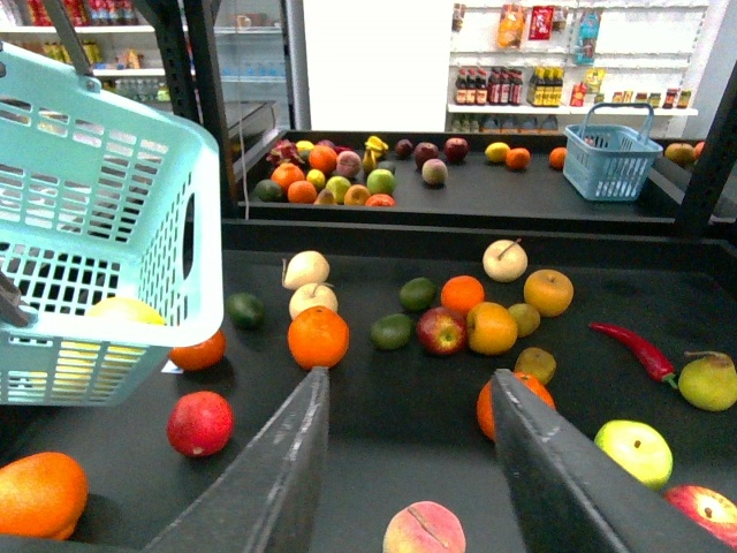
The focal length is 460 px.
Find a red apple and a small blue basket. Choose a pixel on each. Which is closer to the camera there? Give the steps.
Red apple: at (440, 330), depth ≈ 74.0 cm
Small blue basket: at (613, 156), depth ≈ 138.9 cm
Depths: 74.0 < 138.9
Answer: red apple
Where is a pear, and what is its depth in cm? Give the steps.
Position in the image: (708, 381)
Edges: (707, 356), (707, 410)
Apparent span = 410 - 356 = 54 px
True span ≈ 7.5 cm
Distance from the camera = focal length × true span / apparent span = 460 × 7.5 / 54 = 63.9 cm
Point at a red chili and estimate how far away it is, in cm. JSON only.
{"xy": [632, 347], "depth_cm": 76.0}
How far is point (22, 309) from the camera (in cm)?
28.8
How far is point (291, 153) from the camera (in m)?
1.691
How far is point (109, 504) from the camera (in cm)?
54.6
